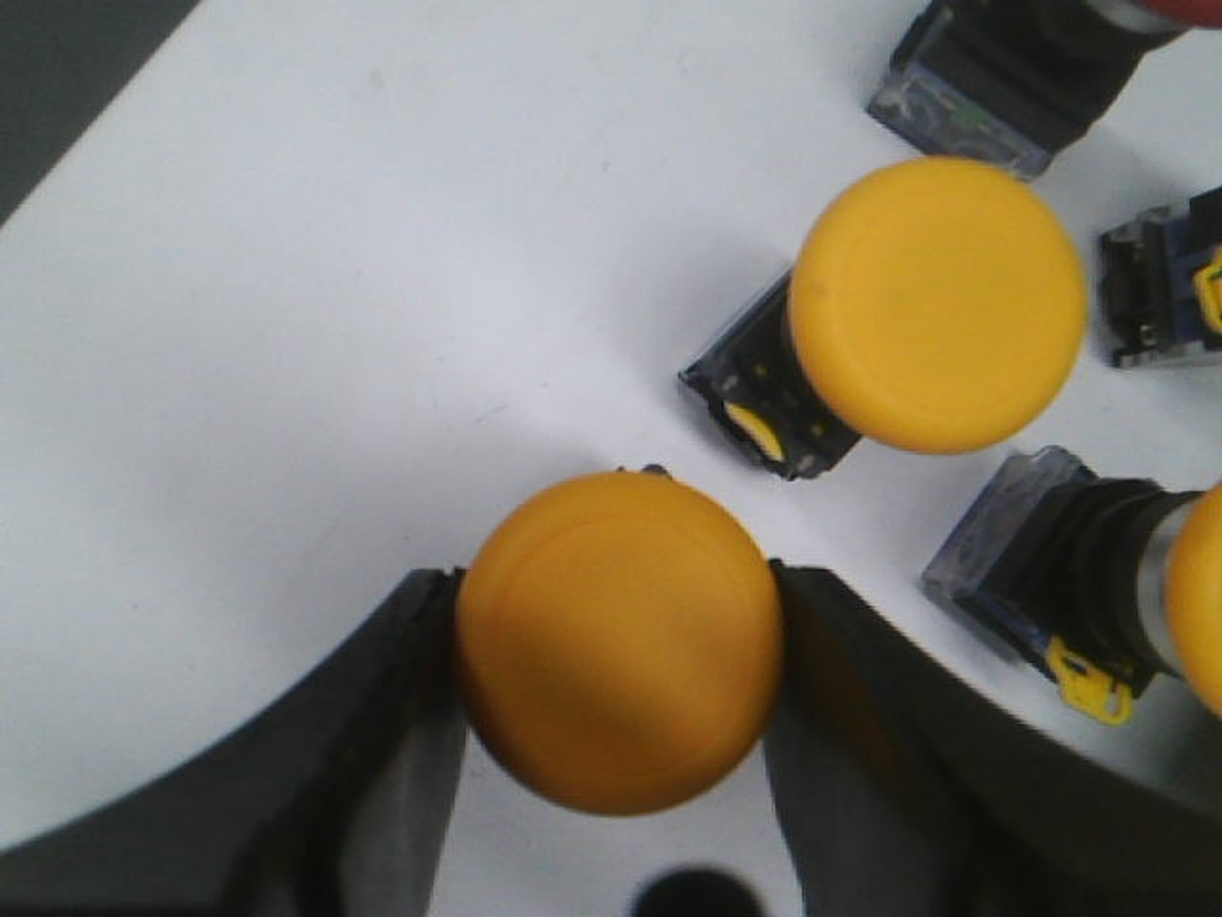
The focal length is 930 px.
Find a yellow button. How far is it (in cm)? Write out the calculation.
Pixel: (940, 287)
Opposite edges: (834, 202), (1042, 410)
Size in the image = √((1042 - 834)² + (410 - 202)²) = 294 px
True size ≈ 3.8 cm
Depth = focal length × true size / size in the image = 930 × 3.8 / 294 = 12.0 cm
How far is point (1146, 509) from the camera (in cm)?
14.6
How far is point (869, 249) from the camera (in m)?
0.119
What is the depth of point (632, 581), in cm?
10.8
